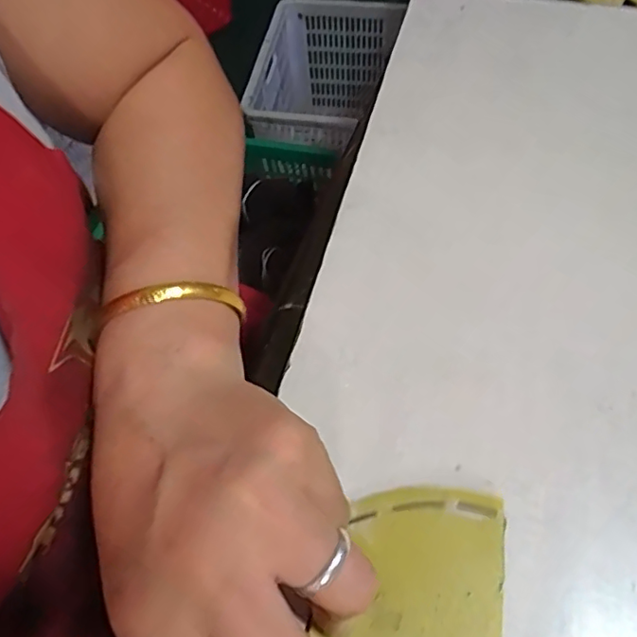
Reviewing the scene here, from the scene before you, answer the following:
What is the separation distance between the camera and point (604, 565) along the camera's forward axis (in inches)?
8.56

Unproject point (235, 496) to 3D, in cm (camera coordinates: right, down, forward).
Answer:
(-2.4, 5.1, 16.7)

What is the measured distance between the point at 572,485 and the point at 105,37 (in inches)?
11.22

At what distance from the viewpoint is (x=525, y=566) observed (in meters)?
0.218

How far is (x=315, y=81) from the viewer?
144.7 centimetres

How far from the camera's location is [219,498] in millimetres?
168

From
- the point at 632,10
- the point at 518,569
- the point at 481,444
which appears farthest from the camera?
the point at 632,10

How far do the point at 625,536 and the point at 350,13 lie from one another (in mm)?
1359

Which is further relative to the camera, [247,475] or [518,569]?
[518,569]

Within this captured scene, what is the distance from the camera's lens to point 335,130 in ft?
3.644

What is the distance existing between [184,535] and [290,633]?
0.040 metres

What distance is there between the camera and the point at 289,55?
1.415 metres

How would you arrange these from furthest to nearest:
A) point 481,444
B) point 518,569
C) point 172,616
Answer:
1. point 481,444
2. point 518,569
3. point 172,616

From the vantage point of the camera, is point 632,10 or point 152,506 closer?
point 152,506

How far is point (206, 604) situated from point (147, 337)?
0.315ft

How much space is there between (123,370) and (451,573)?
0.146 metres

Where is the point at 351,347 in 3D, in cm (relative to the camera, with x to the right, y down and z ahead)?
(1.7, 1.4, 27.5)

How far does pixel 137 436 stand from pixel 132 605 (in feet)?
0.168

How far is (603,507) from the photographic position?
0.227 metres

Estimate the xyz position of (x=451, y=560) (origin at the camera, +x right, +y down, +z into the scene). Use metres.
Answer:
(0.053, 0.094, 0.219)

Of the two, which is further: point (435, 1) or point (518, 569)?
point (435, 1)

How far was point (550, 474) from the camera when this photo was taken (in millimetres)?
235

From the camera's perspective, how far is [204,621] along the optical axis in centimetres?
16.1
